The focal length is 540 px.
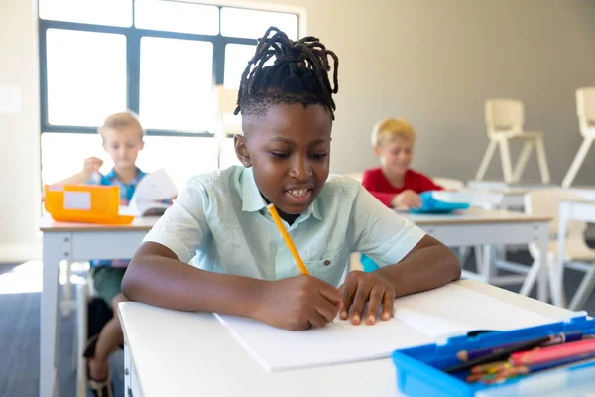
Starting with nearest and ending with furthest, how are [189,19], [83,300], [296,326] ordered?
1. [296,326]
2. [83,300]
3. [189,19]

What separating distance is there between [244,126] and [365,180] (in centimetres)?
170

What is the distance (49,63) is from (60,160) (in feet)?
2.54

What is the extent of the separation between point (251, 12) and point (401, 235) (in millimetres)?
4084

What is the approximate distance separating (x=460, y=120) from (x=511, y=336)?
16.6 ft

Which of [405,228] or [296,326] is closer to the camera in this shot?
[296,326]

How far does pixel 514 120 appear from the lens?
198 inches

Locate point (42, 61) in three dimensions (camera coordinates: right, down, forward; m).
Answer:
(-2.02, -1.09, 4.27)

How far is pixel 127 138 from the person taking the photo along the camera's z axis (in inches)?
92.2

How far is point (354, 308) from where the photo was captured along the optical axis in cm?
71

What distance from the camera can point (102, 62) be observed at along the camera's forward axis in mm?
4371

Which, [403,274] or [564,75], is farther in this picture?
[564,75]

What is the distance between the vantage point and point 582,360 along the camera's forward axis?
49 cm

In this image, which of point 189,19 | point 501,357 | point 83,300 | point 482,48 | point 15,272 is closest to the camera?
point 501,357

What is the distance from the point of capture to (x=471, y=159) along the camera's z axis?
17.6 feet

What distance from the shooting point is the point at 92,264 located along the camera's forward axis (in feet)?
6.49

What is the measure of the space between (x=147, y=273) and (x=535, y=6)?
19.1ft

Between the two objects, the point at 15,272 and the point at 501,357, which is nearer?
the point at 501,357

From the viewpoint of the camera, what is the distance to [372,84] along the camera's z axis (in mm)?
4949

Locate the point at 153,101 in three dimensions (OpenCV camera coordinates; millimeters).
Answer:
(-1214, -814, 4547)

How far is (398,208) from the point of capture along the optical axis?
7.63 feet

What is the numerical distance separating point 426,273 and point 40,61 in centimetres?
423

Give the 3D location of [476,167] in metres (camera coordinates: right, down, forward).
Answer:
(1.78, -0.31, 5.38)
